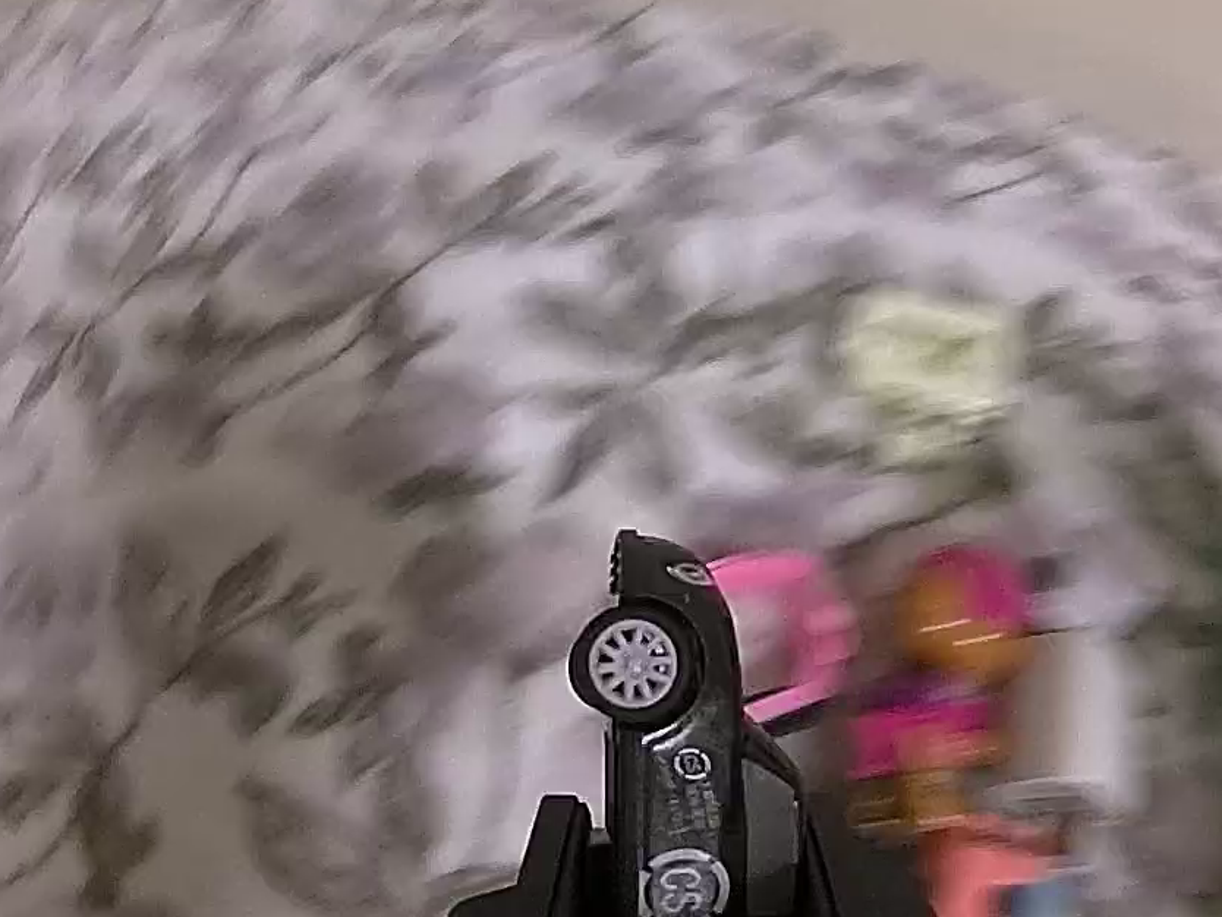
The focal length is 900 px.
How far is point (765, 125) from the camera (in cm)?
34.8
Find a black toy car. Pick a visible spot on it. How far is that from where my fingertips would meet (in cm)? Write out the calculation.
Where the fingertips would meet: pixel (678, 826), depth ~ 13.1 cm
Black toy car: pixel (683, 832), depth ~ 10.3 cm
Forward = object depth - fingertip depth = 10.3 - 13.1 = -2.8 cm
Right of the fingertips ~ 0.1 cm
Down from the fingertips ~ -0.7 cm
Straight-line distance = sqrt(forward**2 + right**2 + down**2) = sqrt((-2.8)**2 + 0.1**2 + (-0.7)**2) = 2.9 cm
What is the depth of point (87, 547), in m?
0.244
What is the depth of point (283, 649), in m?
0.239
